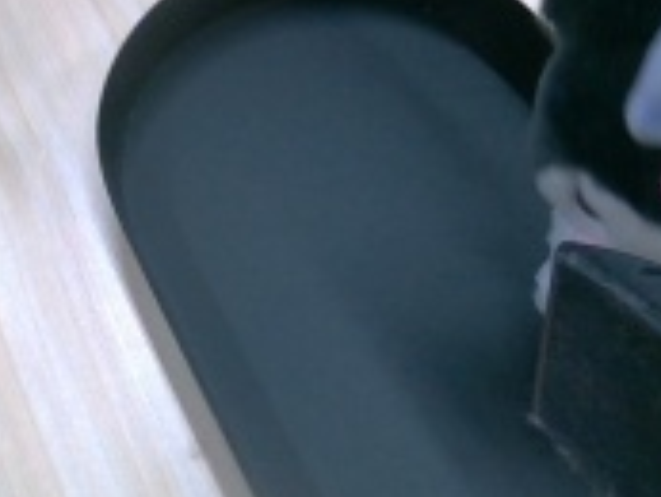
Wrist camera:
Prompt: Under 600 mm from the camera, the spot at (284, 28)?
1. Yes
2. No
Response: 1

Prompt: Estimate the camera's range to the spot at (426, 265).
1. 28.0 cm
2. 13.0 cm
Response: 1

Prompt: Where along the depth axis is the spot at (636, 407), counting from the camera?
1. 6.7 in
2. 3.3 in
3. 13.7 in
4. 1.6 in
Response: 2

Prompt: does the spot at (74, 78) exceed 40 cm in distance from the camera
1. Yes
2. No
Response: 2

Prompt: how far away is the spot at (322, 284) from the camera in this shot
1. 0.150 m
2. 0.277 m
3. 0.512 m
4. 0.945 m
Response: 2

